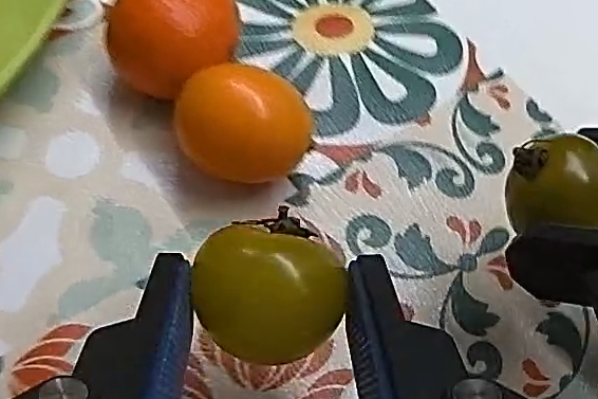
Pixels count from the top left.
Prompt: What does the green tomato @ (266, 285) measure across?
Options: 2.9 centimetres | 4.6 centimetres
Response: 2.9 centimetres

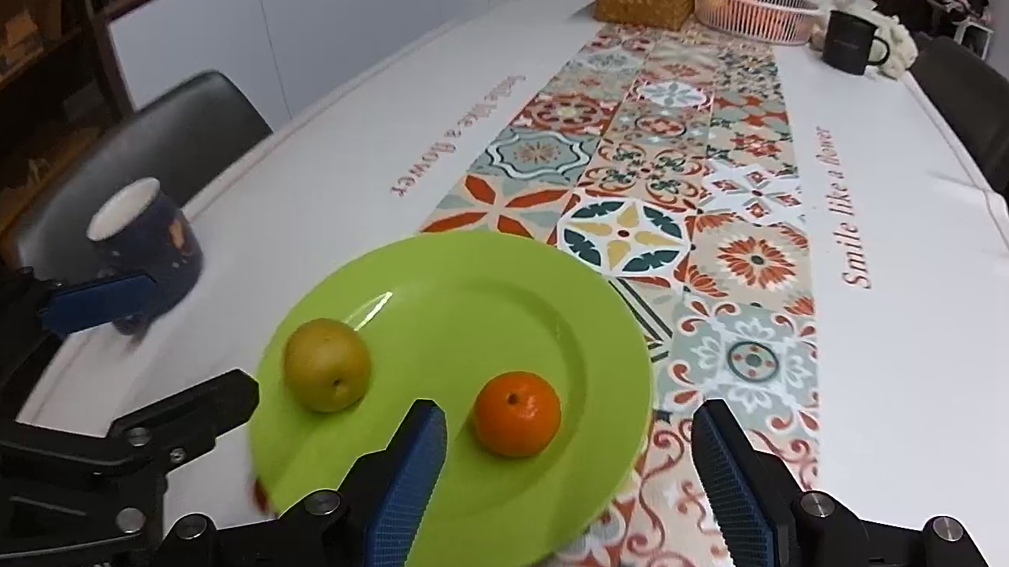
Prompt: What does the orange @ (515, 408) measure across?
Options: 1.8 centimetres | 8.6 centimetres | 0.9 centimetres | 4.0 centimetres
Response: 4.0 centimetres

